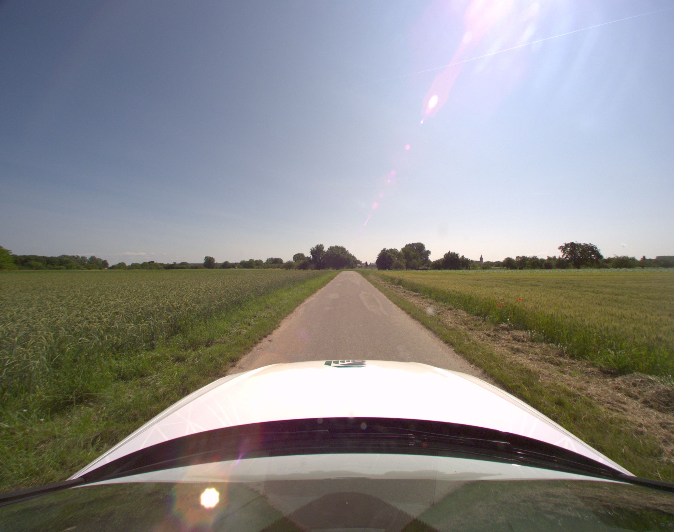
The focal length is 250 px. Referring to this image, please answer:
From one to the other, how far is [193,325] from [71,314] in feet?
7.10

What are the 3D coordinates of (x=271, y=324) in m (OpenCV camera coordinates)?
(-1.82, 1.53, 6.51)

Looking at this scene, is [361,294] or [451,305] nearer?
[451,305]

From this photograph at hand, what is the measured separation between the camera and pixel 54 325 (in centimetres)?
380

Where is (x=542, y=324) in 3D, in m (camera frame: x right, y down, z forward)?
(3.91, 1.15, 4.92)

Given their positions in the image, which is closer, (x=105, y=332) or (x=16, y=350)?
(x=16, y=350)

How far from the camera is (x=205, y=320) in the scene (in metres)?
6.10

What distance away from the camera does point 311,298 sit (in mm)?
12068

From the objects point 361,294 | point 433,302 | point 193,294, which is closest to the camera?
point 193,294

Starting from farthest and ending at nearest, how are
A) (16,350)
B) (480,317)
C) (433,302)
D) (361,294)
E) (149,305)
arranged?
(361,294), (433,302), (480,317), (149,305), (16,350)

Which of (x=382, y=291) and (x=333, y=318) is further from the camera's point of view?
(x=382, y=291)

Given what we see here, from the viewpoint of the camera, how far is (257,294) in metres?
10.2

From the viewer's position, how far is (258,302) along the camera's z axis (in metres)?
9.26

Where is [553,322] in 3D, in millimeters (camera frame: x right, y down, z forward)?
(3842, 1038, 4565)

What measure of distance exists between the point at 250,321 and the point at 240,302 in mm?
2128

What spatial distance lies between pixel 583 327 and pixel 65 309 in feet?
33.4

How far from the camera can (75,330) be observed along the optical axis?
12.7 ft

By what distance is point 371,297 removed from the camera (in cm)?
1225

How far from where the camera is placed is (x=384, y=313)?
27.1 feet

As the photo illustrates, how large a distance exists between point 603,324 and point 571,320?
0.70 meters

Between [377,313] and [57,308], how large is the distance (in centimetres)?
802

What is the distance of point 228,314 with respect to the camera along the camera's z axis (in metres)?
7.41

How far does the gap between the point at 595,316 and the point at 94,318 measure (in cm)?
946
